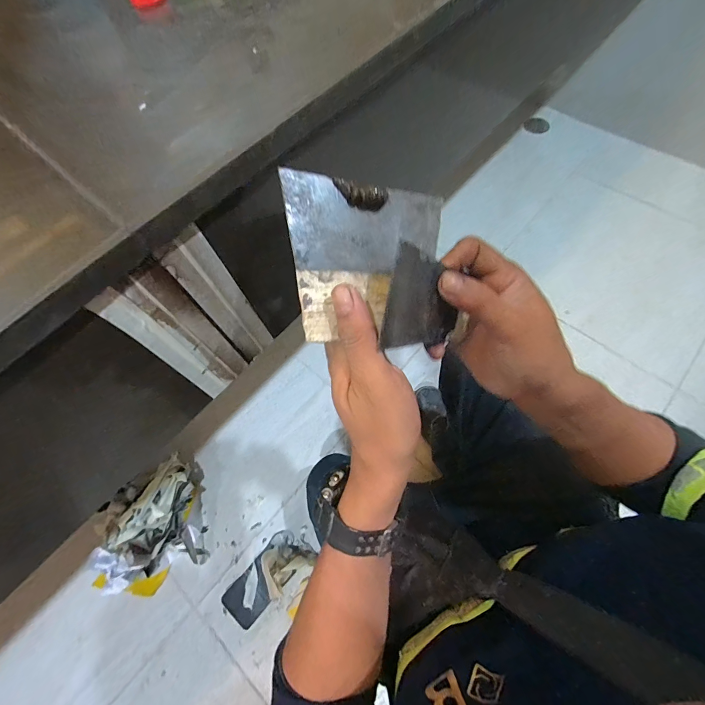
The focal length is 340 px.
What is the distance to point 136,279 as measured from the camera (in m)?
0.214

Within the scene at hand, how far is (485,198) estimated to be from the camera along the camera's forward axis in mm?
1395

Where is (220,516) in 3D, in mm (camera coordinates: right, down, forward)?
(-341, 425, 881)

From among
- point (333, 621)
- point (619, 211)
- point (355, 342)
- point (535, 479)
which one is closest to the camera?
point (355, 342)

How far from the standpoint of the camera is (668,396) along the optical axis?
0.898 meters

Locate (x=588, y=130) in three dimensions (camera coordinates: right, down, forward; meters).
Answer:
(0.874, -0.822, 1.258)

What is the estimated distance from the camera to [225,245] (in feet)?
0.822

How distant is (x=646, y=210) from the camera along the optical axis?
1167 millimetres

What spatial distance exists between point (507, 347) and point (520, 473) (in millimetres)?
303

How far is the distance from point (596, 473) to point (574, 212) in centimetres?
121.7

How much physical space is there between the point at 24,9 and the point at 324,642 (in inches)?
23.98

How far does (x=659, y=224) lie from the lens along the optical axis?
1081 millimetres

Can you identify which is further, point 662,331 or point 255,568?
point 662,331

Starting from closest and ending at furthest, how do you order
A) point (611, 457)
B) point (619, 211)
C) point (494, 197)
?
point (611, 457) < point (619, 211) < point (494, 197)

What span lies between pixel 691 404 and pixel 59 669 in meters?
1.670

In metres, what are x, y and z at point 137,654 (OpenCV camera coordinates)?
(-0.497, 0.698, 0.786)

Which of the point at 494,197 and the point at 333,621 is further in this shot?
the point at 494,197

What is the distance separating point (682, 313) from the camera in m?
0.996

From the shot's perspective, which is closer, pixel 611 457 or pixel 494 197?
pixel 611 457

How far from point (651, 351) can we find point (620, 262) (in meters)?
0.320

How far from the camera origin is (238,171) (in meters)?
0.218

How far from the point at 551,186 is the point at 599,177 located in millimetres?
158

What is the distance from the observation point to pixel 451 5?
269 mm
